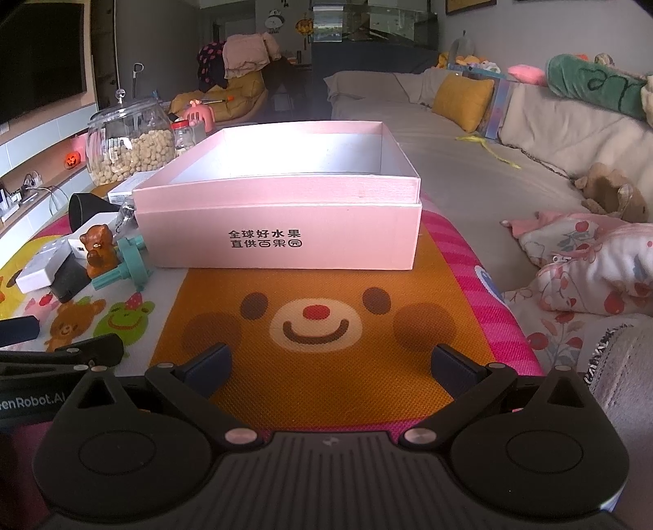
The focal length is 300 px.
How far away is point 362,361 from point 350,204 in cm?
9.0

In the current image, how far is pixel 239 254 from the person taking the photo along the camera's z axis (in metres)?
0.203

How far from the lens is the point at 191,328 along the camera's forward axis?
0.547 ft

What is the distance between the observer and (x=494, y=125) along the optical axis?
96.9cm

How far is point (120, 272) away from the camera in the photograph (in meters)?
0.182

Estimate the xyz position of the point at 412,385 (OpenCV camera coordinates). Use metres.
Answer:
(0.039, 0.053, 0.137)

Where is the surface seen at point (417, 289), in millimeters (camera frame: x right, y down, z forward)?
(55, 8, 190)

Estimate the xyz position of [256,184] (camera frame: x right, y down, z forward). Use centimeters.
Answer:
(-4.4, -5.5, 17.2)

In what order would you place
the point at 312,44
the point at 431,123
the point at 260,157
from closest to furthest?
the point at 260,157
the point at 431,123
the point at 312,44

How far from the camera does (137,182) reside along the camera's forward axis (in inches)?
12.46

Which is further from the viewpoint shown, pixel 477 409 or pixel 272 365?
pixel 272 365

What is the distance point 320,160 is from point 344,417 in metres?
0.292

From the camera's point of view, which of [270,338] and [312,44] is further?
[312,44]

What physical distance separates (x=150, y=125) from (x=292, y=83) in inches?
129.49

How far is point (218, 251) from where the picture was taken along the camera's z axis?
20.2 centimetres

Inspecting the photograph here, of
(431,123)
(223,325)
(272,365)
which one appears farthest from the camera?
(431,123)

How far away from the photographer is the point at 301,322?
171 millimetres

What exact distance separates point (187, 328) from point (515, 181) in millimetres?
673

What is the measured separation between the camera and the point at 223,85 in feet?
6.717

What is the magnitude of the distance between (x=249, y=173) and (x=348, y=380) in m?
0.283

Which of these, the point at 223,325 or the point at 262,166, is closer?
the point at 223,325

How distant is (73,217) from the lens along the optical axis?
25.1 cm

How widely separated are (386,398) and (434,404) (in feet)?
0.077
